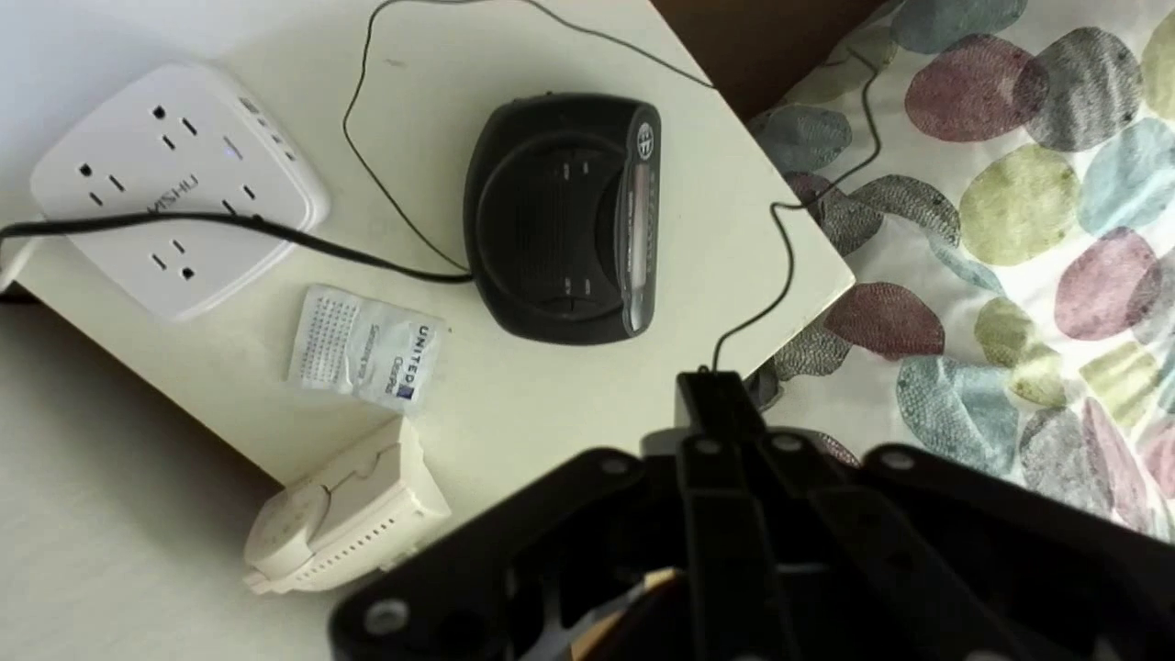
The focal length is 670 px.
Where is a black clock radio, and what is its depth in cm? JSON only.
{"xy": [560, 220], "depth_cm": 34.8}
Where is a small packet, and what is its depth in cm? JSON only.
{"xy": [367, 348], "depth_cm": 39.0}
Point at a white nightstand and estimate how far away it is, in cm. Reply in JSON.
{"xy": [513, 403], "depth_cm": 41.8}
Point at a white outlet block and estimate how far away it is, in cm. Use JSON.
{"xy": [179, 187], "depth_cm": 32.3}
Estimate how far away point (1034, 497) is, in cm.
10.9
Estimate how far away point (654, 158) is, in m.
0.369
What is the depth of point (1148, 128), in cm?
72.2
